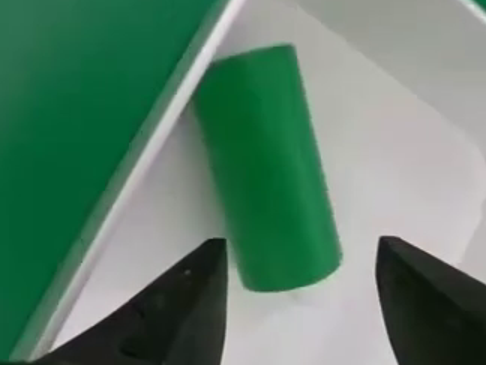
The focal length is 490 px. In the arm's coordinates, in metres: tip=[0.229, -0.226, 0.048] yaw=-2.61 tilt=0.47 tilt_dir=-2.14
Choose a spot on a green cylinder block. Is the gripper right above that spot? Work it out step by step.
Green cylinder block: at (269, 165)
Spot straight below the gripper: (244, 231)
Offset right in the picture ≈ 0.005 m
Offset up in the picture ≈ 0.019 m
Picture right, in the arm's axes = (cos(yaw), sin(yaw)) = (cos(-2.61), sin(-2.61)) = (-0.862, -0.507)
Picture up, in the arm's axes = (-sin(yaw), cos(yaw)) = (0.507, -0.862)
Move = offset right × picture right + offset up × picture up = 0.005 × (-0.862, -0.507) + 0.019 × (0.507, -0.862) = (0.005, -0.019) m
New position = tip + move = (0.229, -0.226) + (0.005, -0.019) = (0.234, -0.245) m
Distance to move = √(0.005² + (-0.019)²) = 0.01965 m
Lined up (within 0.02 m)? 0.01965 < 0.02, so yes
